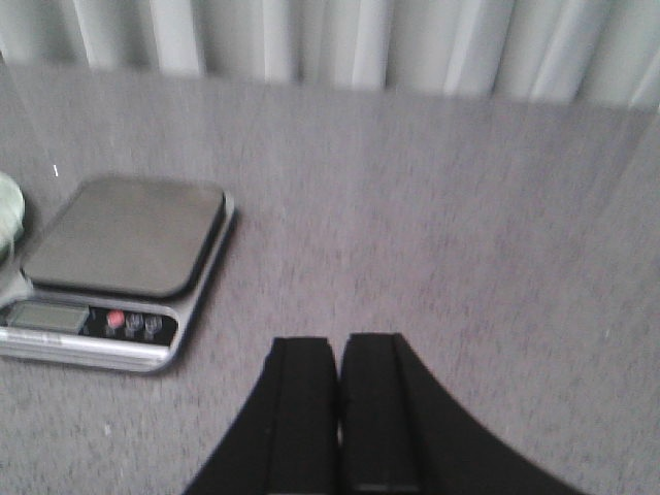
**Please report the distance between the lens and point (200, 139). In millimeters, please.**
About 611 millimeters from the camera.

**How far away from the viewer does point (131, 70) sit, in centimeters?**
Roughly 73.8 centimeters.

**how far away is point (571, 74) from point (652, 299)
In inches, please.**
I get 15.2 inches.

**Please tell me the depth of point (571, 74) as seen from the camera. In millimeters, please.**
Point (571, 74) sits about 717 millimeters away.

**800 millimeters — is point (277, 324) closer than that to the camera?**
Yes

